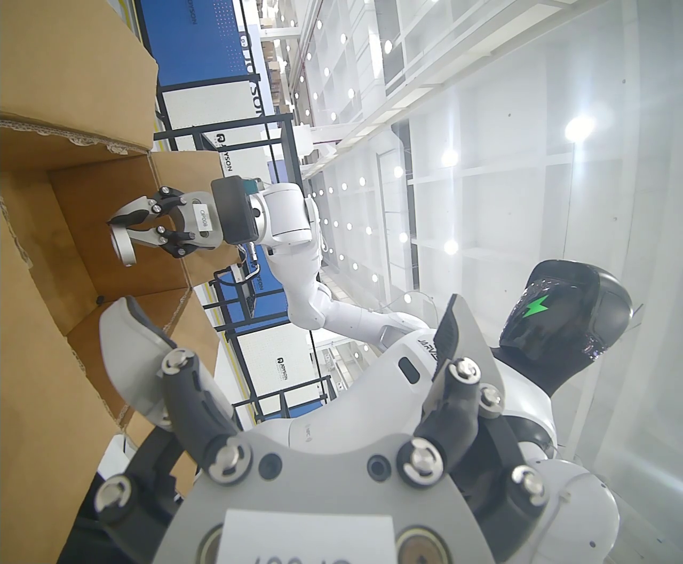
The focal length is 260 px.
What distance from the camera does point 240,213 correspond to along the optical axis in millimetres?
262

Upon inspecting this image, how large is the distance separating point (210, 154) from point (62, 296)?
323 mm

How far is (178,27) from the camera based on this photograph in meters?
2.258

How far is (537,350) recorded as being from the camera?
1.514ft

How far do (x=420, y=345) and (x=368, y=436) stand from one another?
0.609 ft

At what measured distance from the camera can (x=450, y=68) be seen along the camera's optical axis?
9.766 ft

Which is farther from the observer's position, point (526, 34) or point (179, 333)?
point (526, 34)

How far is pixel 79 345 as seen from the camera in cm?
30.3

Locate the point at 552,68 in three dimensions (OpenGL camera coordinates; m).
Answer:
(2.177, 2.103, -2.197)

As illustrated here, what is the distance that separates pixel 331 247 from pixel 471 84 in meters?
5.013

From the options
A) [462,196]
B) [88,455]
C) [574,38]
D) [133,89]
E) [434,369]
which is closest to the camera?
[88,455]

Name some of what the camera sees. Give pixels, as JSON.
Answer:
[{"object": "ring", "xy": [124, 252]}]

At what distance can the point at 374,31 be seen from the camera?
4.129 metres

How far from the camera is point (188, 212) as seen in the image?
31.5cm

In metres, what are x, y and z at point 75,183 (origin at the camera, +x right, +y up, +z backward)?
(-0.376, 0.154, -0.356)

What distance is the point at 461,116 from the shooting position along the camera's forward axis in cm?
333.1

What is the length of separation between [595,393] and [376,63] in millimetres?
5688

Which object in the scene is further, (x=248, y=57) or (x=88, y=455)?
(x=248, y=57)
